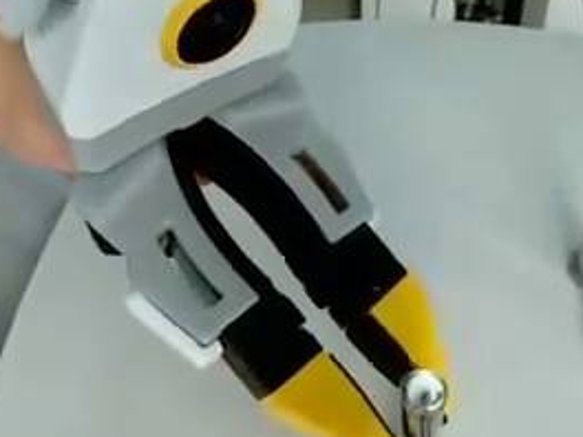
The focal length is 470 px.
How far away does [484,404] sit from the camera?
0.17 metres

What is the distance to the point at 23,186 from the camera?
315mm

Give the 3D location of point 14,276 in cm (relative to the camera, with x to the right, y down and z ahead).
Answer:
(-20.1, 3.1, 29.0)

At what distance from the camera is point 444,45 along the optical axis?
437 millimetres

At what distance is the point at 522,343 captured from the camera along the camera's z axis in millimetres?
186

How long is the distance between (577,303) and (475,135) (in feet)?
0.50

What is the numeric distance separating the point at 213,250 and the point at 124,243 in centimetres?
2.6

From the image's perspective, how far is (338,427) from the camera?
0.12 metres

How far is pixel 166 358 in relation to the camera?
209 mm

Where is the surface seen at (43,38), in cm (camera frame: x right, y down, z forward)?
(-6.9, -5.0, 10.7)

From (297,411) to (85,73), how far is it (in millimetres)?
101

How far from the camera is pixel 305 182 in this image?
0.496ft

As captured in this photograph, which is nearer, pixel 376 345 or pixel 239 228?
pixel 376 345

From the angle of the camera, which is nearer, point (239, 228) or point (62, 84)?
point (62, 84)

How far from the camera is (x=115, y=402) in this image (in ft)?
0.64

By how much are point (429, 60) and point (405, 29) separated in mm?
88

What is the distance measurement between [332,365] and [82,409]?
14.1 centimetres

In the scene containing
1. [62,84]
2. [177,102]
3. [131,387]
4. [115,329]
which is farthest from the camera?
[115,329]

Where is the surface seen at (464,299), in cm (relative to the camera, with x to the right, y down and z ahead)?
(8.2, 3.8, 20.9)

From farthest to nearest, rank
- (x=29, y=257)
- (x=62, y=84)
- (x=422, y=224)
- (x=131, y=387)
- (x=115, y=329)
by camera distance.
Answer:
(x=29, y=257) > (x=422, y=224) > (x=115, y=329) > (x=131, y=387) > (x=62, y=84)

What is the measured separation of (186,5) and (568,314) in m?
0.21

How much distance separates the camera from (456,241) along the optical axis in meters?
0.24

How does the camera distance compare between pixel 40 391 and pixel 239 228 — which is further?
pixel 239 228
